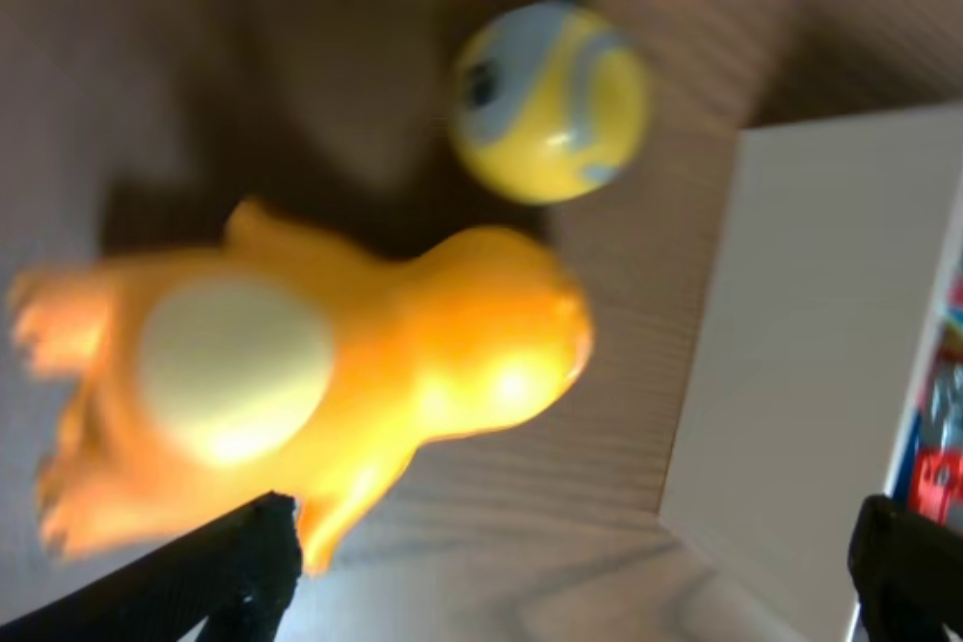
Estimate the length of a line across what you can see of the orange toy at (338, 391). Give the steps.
True size ≈ 14.6 cm
Opposite edges: (33, 371), (549, 405)
Size in the image = √((549 - 33)² + (405 - 371)²) = 517 px
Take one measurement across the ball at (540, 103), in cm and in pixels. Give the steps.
True size ≈ 6.1 cm
Opposite edges: (450, 103), (650, 103)
Size in the image = 650 - 450 = 200 px
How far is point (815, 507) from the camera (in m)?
0.202
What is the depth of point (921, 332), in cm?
17.6
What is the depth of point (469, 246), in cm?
16.4
